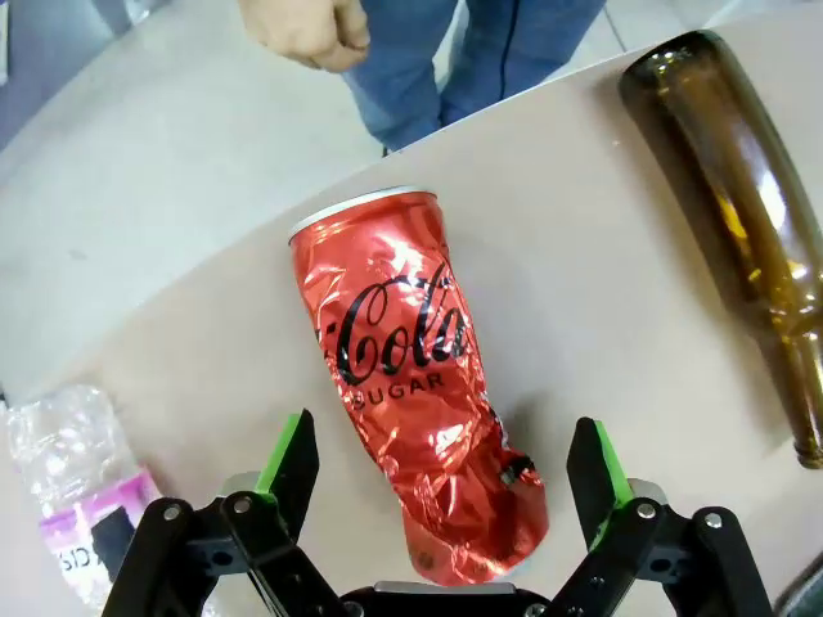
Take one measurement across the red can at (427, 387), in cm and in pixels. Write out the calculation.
True span: about 4.1 cm
Edge pixels: (350, 416), (482, 367)
Span in pixels = sqrt((482 - 350)^2 + (416 - 367)^2) = 141 px
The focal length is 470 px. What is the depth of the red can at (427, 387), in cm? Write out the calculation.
Depth = focal length * true span / span in pixels = 470 * 4.1 / 141 = 13.7 cm
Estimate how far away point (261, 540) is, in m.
0.085
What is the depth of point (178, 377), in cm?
17.5
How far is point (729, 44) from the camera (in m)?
0.174
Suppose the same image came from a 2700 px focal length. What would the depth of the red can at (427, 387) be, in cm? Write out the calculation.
Depth = focal length * true span / span in pixels = 2700 * 4.1 / 141 = 78.5 cm
